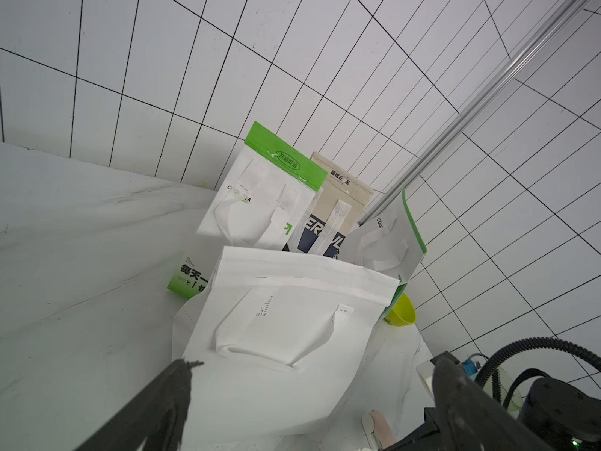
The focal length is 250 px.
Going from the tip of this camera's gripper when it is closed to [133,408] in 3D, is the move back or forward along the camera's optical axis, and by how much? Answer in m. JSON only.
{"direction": "back", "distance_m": 0.024}

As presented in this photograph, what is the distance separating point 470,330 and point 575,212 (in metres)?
0.37

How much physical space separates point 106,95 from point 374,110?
55.7cm

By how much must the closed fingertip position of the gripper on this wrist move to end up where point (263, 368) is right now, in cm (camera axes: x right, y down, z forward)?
(-4.3, 9.9, 18.8)

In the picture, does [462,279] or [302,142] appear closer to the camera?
[302,142]

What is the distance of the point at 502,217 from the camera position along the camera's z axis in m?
0.67

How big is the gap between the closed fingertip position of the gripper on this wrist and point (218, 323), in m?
0.17

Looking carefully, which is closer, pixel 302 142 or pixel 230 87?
pixel 230 87

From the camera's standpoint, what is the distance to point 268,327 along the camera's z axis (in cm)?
26.9

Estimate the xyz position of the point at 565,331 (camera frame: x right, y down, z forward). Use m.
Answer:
(0.601, 0.226, 0.561)

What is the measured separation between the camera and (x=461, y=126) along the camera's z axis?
2.501ft

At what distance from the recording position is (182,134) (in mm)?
511

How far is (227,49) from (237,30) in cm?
3.2

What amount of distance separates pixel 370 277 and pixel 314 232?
6.98 inches

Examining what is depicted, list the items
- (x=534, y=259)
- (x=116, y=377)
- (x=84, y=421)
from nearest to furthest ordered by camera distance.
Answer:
1. (x=84, y=421)
2. (x=116, y=377)
3. (x=534, y=259)

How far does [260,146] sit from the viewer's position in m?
0.35

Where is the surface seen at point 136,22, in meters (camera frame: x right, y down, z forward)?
(-0.236, -0.274, 0.372)

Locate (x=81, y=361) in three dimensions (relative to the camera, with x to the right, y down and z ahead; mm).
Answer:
(-252, 146, 295)

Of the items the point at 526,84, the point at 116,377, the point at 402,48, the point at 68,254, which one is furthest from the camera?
the point at 526,84

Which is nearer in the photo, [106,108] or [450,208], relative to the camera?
[106,108]

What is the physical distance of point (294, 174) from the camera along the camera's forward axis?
36.7 cm

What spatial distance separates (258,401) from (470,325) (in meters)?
0.67

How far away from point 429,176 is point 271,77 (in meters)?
0.61

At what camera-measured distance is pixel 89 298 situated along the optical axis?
336mm

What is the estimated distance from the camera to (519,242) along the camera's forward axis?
2.101ft

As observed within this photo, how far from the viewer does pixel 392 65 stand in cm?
56.7

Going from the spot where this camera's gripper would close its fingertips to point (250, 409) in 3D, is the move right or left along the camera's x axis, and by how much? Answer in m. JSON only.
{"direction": "left", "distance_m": 0.061}
